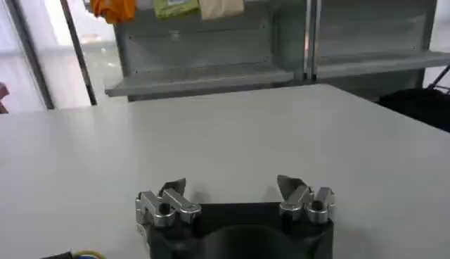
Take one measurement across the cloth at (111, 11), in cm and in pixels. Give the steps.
Actual span ≈ 18.0 cm
Opposite edges: (93, 11), (135, 11)
Span in the image = 135 - 93 = 42 px
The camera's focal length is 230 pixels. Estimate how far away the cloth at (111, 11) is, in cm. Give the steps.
Distance from the camera = focal length × actual span / span in the image = 230 × 18.0 / 42 = 98.6 cm
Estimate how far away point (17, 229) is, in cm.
20.5
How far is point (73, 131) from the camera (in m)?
0.427
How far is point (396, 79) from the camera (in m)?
1.528
